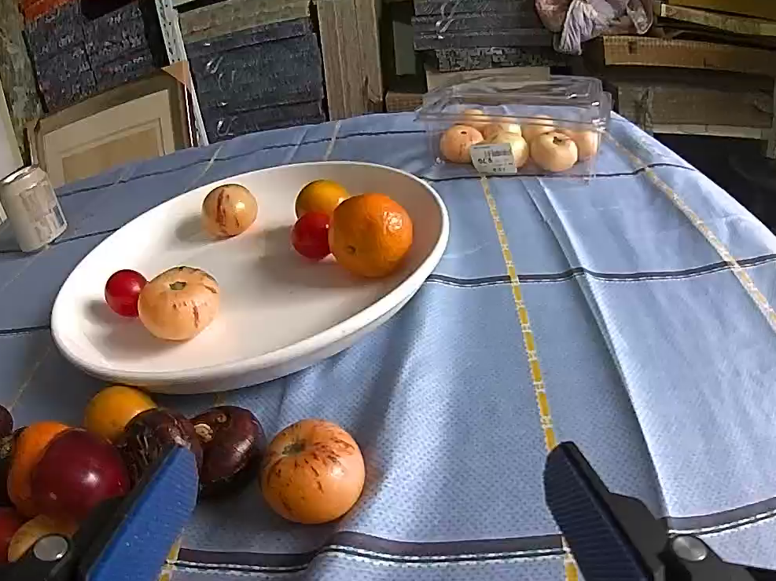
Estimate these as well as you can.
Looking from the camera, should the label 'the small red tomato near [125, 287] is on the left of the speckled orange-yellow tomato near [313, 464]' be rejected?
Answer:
no
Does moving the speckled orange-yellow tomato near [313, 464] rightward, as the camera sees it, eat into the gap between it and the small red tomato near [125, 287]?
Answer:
no
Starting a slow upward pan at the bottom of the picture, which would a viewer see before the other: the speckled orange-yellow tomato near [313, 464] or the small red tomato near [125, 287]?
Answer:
the speckled orange-yellow tomato
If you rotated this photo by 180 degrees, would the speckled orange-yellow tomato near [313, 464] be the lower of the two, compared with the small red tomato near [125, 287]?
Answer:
no
